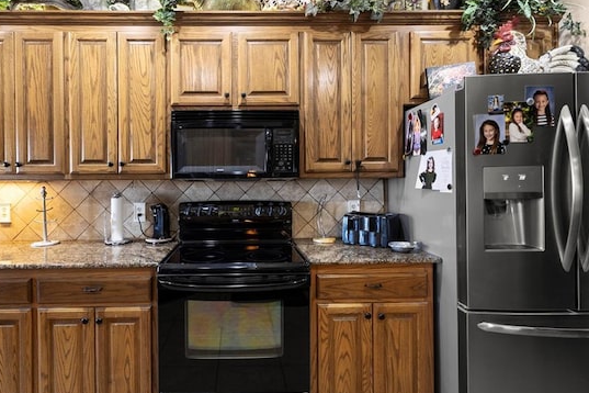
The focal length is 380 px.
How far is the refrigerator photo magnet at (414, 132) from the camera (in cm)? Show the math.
Edge pixels: (416, 107), (415, 155)
Real size ≈ 27.1 cm
Size in the image = √((416 − 415)² + (155 − 107)²) = 48 px
Depth = focal length × real size ÷ size in the image = 380 × 27.1 ÷ 48 = 214.5 cm
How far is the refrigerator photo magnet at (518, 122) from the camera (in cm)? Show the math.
Edge pixels: (517, 101), (519, 143)
Real size ≈ 17.9 cm
Size in the image = √((519 − 517)² + (143 − 101)²) = 42 px
Depth = focal length × real size ÷ size in the image = 380 × 17.9 ÷ 42 = 162.0 cm
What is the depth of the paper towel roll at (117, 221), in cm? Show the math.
Edge pixels: (117, 193), (117, 243)
Real size ≈ 31.1 cm
Size in the image = 243 − 193 = 50 px
Depth = focal length × real size ÷ size in the image = 380 × 31.1 ÷ 50 = 236.4 cm
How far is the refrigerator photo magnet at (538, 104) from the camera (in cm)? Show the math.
Edge pixels: (536, 88), (543, 126)
Real size ≈ 16.7 cm
Size in the image = √((543 − 536)² + (126 − 88)²) = 39 px
Depth = focal length × real size ÷ size in the image = 380 × 16.7 ÷ 39 = 162.7 cm
